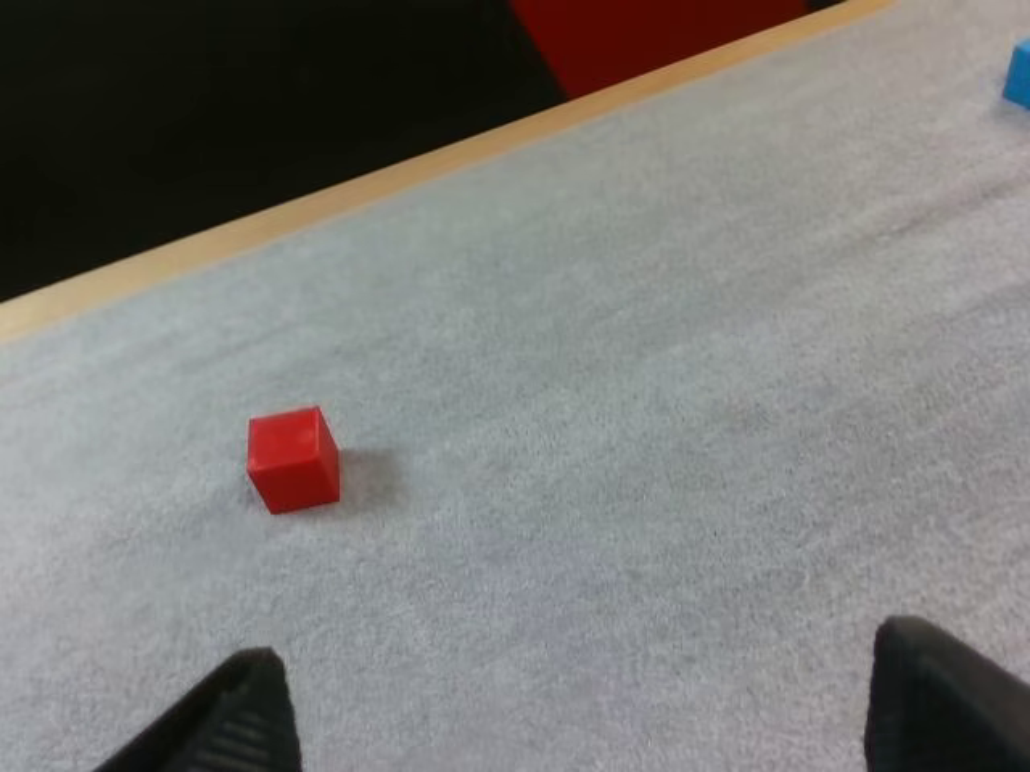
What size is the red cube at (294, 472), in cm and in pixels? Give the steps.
True span ~ 5.1 cm
Endpoints: (283, 414), (302, 507)
Span in the image = sqrt((302 - 283)**2 + (507 - 414)**2) = 95 px
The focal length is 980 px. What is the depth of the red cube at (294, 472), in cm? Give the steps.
Depth = focal length * true span / span in the image = 980 * 5.1 / 95 = 52.6 cm
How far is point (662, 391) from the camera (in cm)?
55.3
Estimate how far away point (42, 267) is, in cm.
78.8
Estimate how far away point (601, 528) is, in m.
0.500
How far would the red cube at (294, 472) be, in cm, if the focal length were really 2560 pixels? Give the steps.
Depth = focal length * true span / span in the image = 2560 * 5.1 / 95 = 137.4 cm
